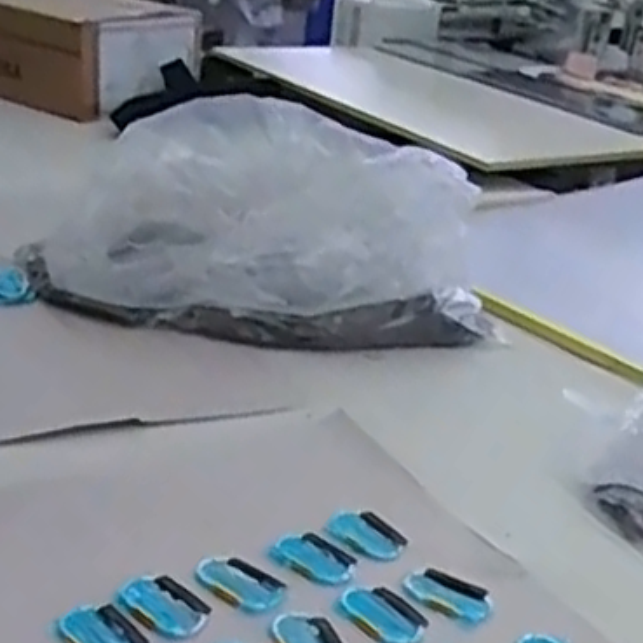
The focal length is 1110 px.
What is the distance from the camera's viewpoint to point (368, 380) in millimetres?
1007

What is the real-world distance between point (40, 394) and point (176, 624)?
1.403ft

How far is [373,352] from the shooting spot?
103.9cm

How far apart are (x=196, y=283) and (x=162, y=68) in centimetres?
81.8

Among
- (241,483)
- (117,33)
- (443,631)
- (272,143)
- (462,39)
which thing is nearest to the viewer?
(443,631)

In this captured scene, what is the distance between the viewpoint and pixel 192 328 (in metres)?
1.031

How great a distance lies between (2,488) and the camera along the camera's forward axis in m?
0.736

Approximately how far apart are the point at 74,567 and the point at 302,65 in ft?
5.866

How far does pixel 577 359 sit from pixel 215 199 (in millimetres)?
395

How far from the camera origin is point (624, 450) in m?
0.846

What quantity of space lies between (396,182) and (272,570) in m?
0.469

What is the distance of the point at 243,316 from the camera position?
40.32 inches

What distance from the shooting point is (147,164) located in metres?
1.064

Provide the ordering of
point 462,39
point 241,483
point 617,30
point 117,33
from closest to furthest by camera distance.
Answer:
1. point 241,483
2. point 117,33
3. point 617,30
4. point 462,39

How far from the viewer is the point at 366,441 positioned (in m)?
0.851

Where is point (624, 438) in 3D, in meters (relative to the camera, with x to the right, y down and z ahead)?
(0.233, 0.090, 0.847)

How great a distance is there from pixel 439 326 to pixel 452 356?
0.030 m

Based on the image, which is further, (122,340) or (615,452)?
(122,340)

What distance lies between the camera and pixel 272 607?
669 millimetres

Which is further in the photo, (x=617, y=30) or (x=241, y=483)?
(x=617, y=30)

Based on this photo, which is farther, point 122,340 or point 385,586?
point 122,340

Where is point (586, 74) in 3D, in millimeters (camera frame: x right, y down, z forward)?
(480, -448, 2020)

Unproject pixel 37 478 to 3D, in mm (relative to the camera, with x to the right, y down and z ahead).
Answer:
(-193, 107, 752)
